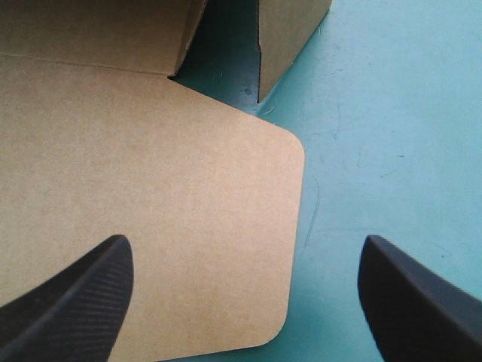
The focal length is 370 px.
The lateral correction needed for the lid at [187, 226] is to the left.
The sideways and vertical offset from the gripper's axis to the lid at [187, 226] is 3.3 centimetres to the left and 4.1 centimetres down.
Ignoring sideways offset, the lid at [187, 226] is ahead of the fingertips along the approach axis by 9.1 centimetres.
